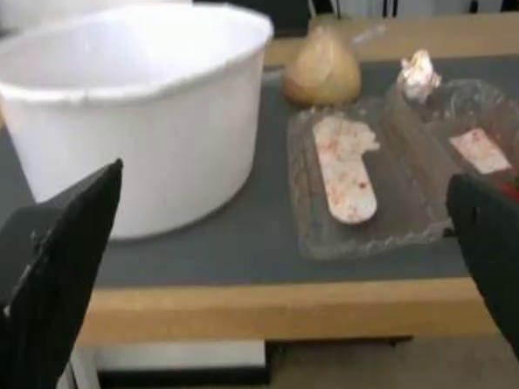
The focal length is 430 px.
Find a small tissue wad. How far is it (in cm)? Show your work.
Position in the image: (418, 75)
Opposite edges: (408, 58), (427, 96)
Apparent size = √((427 - 408)² + (96 - 58)²) = 42 px
Physical size ≈ 4.7 cm
Distance from the camera = focal length · physical size / apparent size = 430 · 4.7 / 42 = 48.1 cm
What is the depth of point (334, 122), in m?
0.40
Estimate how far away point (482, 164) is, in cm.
34.4
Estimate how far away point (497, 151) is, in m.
0.35
